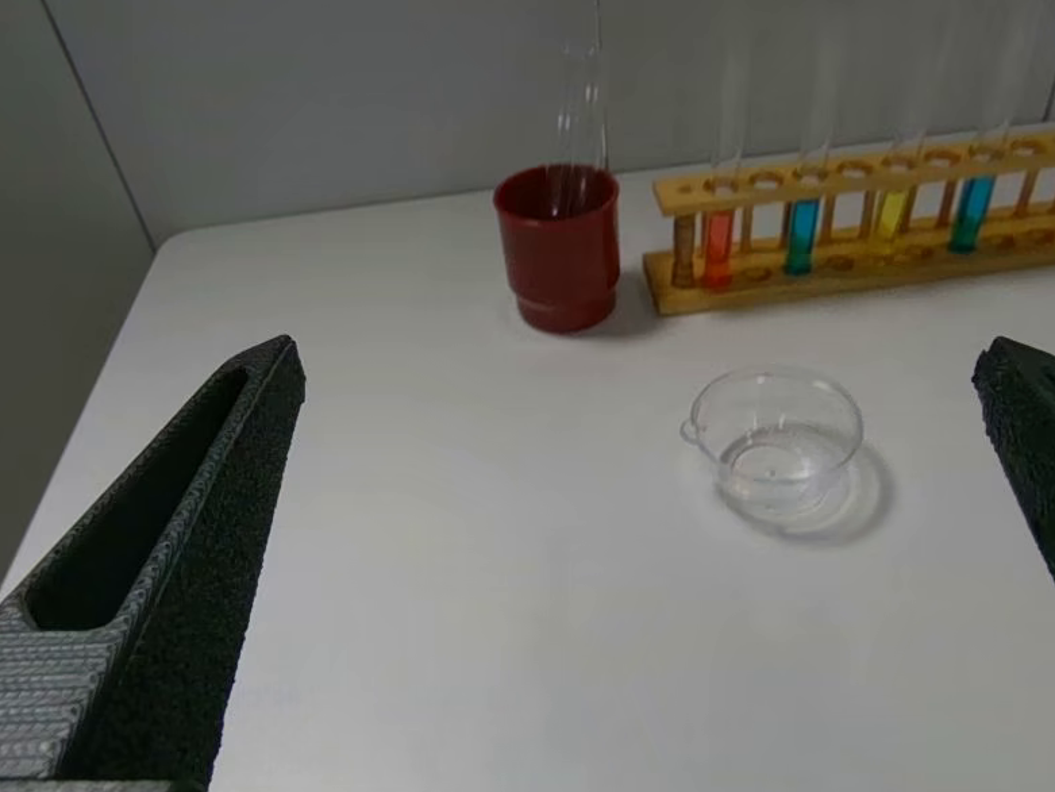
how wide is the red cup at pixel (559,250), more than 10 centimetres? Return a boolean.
False
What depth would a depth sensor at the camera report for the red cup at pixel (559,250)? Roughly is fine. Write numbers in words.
Fifty-five centimetres
